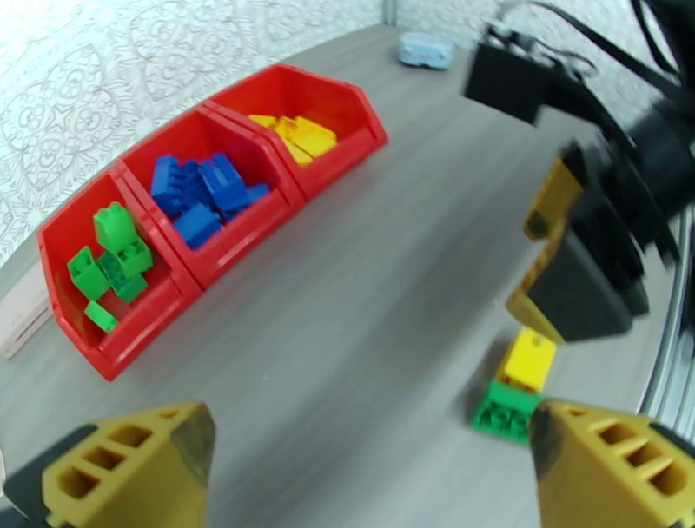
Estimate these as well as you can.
If the green lego at column 88, row 277's image x-coordinate (increasing rightward) were mistakenly reported using the blue lego at column 199, row 222's, would the value be too large or too small? too large
In photo terms, if a rope tied to the yellow brick at column 526, row 364 is pulled rightwards, does the yellow brick at column 526, row 364 move away from the centre or toward the centre? away from the centre
Does moving the green brick at column 114, row 226 rightward, as the camera sees it, eat into the gap between it and the yellow brick at column 526, row 364? yes
In a frame centered on the blue lego at column 199, row 222 with image x pointing right, is the x coordinate of the green lego at column 88, row 277 positive or negative? negative
